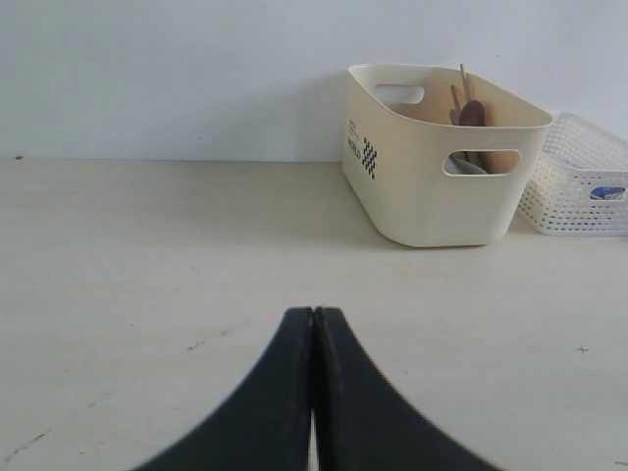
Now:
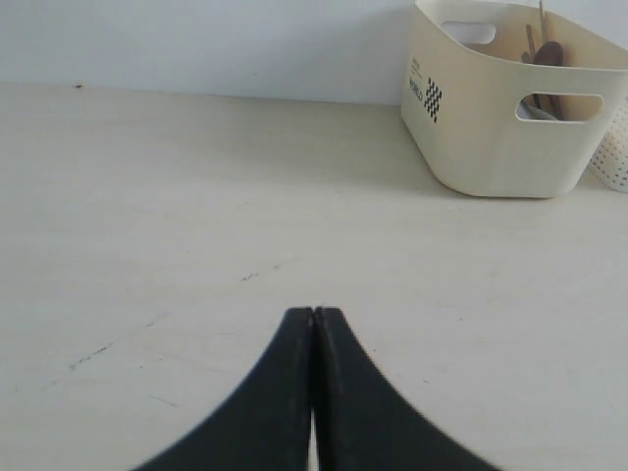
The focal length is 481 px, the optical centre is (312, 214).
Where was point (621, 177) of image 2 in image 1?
[547, 221]
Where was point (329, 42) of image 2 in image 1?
[270, 107]
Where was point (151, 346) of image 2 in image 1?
[92, 430]
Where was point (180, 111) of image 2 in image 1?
[124, 178]
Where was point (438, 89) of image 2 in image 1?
[373, 149]
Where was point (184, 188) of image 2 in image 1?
[128, 257]
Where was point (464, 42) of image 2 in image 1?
[395, 104]
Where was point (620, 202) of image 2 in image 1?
[549, 245]
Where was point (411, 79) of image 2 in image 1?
[349, 139]
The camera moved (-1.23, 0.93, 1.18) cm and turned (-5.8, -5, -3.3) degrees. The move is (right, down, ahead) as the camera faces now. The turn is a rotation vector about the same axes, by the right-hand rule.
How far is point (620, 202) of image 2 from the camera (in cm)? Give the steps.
Same point in image 1: (549, 245)
Lens distortion: small
Corrected for the turn = (549, 245) rotated by (5.8, 5, 3.3) degrees = (602, 212)
Disparity in x = 602 - 620 = -18 px
Pixels from centre = 602 - 312 = 290 px
Depth = (focal length * move right - pixels from centre * move ahead) / disparity = (481 * (-1.23) - 290 * 1.18) / (-18) = (-591.63 - 342.2) / (-18) = -933.83 / (-18) = 51.9 cm
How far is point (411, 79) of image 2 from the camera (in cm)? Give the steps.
Same point in image 1: (349, 139)
Lens distortion: small
Corrected for the turn = (349, 139) rotated by (5.8, 5, 3.3) degrees = (399, 91)
Disparity in x = 399 - 411 = -12 px
Pixels from centre = 399 - 312 = 87 px
Depth = (focal length * move right - pixels from centre * move ahead) / disparity = (481 * (-1.23) - 87 * 1.18) / (-12) = (-591.63 - 102.66) / (-12) = -694.29 / (-12) = 57.9 cm
